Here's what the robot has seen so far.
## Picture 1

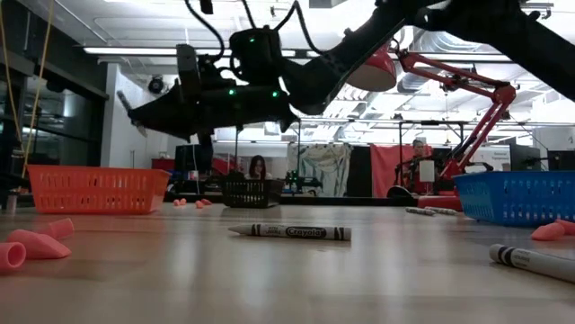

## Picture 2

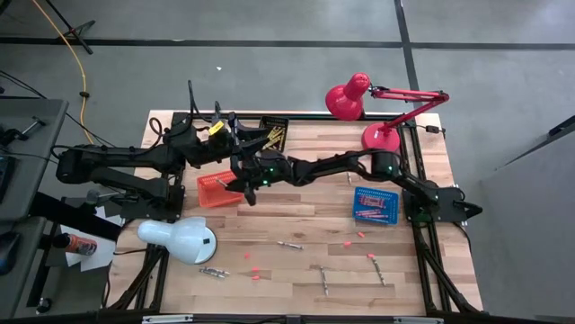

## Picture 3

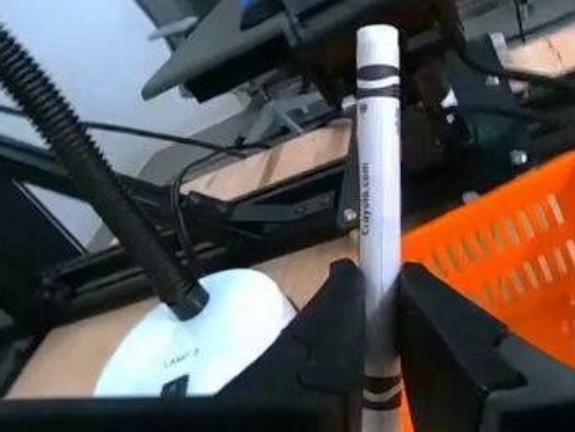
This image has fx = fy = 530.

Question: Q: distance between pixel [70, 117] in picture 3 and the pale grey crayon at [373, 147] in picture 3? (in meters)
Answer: 0.221

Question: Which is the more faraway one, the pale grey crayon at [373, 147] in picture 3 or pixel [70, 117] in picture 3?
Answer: pixel [70, 117] in picture 3

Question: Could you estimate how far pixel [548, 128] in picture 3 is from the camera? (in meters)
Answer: 0.298

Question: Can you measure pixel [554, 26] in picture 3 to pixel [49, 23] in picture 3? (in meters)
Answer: 2.419

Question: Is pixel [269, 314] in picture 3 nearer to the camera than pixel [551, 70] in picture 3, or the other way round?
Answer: pixel [269, 314] in picture 3

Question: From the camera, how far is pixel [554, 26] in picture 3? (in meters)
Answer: 2.221

